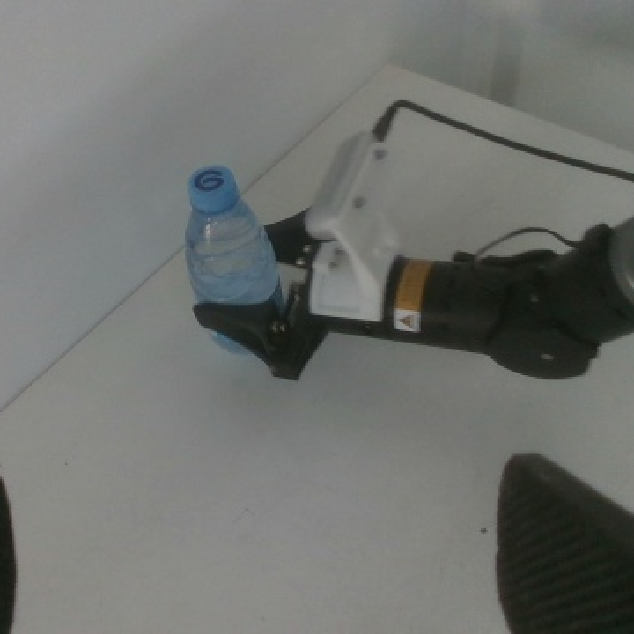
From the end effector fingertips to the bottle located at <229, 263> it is 43 centimetres.
